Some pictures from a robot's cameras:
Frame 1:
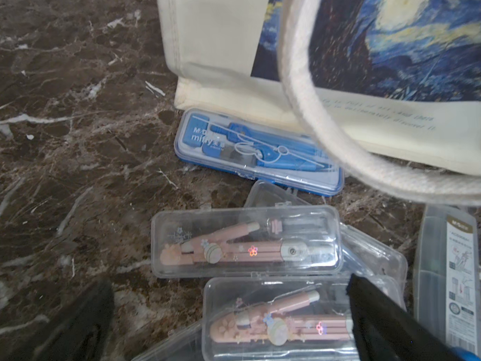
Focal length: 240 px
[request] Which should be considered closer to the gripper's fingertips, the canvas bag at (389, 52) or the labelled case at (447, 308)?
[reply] The canvas bag
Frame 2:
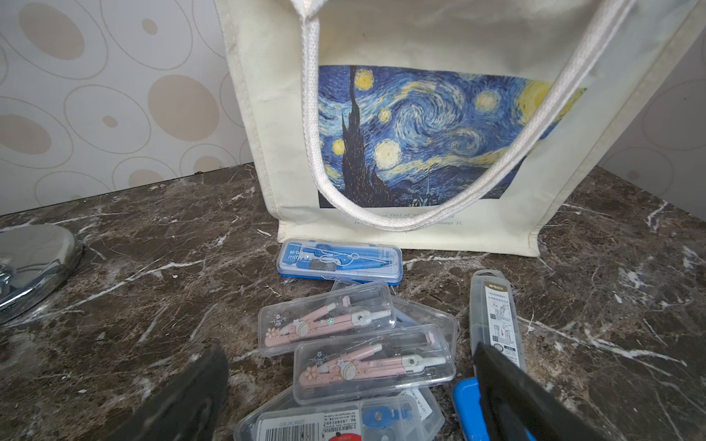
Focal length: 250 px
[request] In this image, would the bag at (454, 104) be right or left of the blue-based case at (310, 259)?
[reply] Right
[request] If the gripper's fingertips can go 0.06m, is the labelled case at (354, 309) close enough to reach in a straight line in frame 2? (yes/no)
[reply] No
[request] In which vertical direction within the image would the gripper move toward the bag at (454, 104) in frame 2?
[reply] Up
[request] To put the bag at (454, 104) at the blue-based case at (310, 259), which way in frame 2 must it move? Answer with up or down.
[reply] Down
